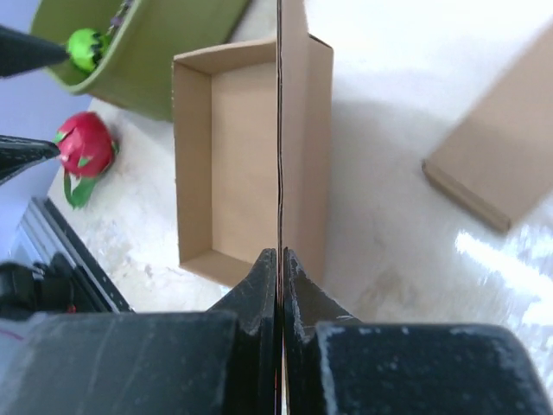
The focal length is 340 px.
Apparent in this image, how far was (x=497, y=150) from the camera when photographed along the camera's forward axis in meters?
0.289

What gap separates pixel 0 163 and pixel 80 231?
0.479 m

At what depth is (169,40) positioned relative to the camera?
0.457 m

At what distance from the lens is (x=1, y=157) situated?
0.782ft

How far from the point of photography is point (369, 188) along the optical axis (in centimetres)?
39.3

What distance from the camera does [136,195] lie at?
603 millimetres

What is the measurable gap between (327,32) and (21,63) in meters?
0.351

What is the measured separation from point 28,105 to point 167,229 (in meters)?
0.432

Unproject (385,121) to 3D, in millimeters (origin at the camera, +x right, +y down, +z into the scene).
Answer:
(120, -107, 396)

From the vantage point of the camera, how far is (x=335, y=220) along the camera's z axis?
0.407m

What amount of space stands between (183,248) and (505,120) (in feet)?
1.185

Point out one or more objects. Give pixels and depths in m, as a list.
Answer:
- tray [234,156]: 0.407 m
- red toy fruit [85,147]: 0.592 m

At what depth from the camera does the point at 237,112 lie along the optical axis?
1.298 feet

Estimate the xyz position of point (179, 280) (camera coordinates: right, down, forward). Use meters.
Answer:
(-0.159, 0.103, 0.517)

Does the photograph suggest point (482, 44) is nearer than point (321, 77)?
No

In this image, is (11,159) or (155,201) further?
(155,201)

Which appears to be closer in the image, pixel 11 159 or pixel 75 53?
pixel 11 159

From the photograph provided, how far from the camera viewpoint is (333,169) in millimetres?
419
